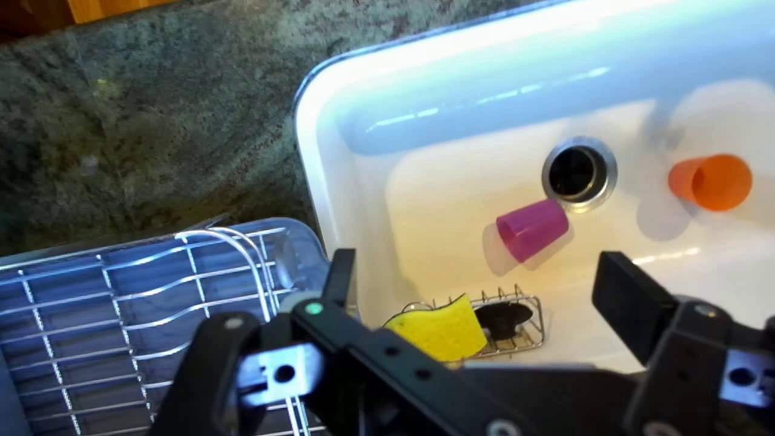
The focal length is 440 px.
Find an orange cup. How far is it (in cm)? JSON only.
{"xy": [711, 179], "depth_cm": 59.1}
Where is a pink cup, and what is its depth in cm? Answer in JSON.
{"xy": [534, 224], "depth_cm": 62.8}
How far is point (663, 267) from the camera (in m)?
0.661
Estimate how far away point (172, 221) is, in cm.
47.3
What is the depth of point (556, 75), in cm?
61.6
